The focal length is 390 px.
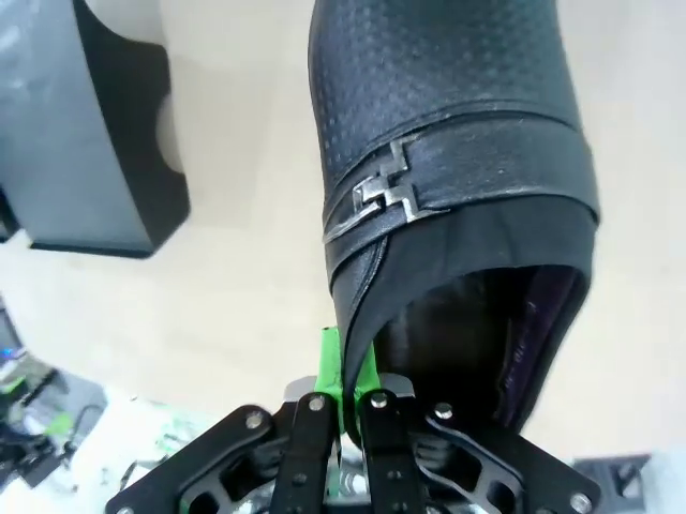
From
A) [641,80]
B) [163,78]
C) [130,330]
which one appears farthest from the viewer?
[130,330]

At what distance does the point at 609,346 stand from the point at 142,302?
1.733 feet

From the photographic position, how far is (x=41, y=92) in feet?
0.699

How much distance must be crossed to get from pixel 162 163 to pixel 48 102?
118 millimetres

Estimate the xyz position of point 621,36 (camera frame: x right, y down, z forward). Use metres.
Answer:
(0.210, -0.175, 0.201)

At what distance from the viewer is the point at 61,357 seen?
55.1 cm

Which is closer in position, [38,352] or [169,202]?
[169,202]

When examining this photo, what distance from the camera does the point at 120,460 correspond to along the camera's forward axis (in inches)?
24.79

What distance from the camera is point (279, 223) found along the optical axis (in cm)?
33.9

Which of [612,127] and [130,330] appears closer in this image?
[612,127]

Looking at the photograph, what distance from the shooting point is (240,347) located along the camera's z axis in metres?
0.424

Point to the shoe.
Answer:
(449,160)

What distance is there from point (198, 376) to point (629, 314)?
0.505 metres

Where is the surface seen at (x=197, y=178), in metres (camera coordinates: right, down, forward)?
(-0.135, -0.082, 0.334)

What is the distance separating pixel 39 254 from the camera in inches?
17.31

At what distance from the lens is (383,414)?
0.099 m

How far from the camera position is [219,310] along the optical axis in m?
0.404

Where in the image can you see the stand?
(97, 138)

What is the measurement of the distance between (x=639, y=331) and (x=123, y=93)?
0.513m
